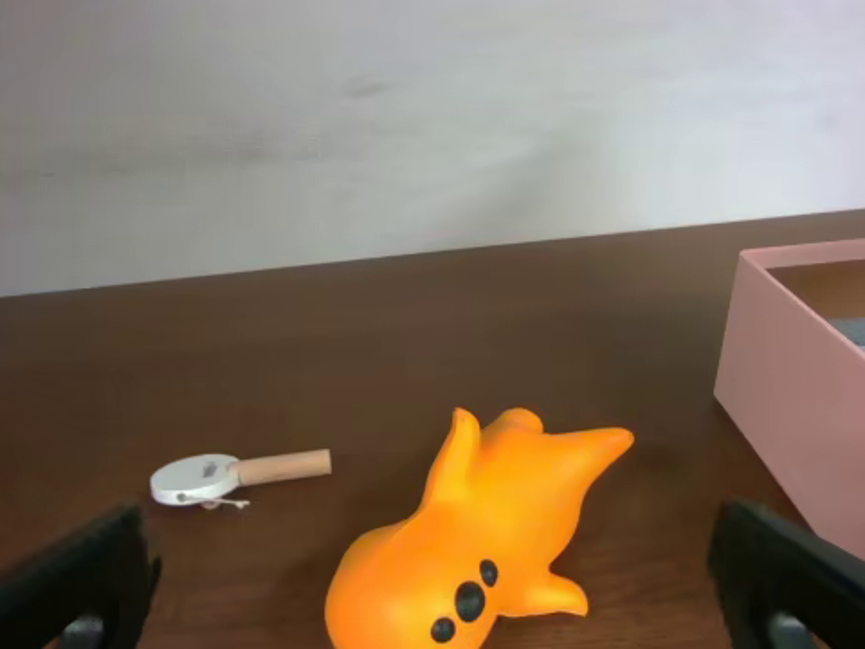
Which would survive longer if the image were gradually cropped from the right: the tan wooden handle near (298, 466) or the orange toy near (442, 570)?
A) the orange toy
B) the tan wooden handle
B)
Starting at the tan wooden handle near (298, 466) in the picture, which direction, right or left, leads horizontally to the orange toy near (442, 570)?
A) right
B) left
A)
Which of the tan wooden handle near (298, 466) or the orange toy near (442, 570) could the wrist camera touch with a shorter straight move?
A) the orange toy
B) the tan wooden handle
A)
